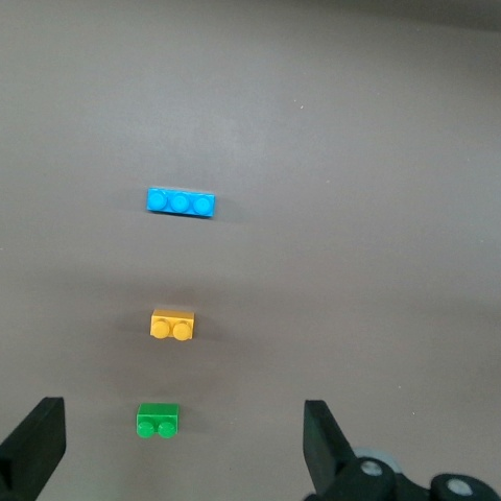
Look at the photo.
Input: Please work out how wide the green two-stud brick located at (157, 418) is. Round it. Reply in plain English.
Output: Edge to edge, the green two-stud brick located at (157, 418) spans 6 centimeters.
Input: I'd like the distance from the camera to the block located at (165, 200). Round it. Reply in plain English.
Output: The block located at (165, 200) is at a depth of 57 centimeters.
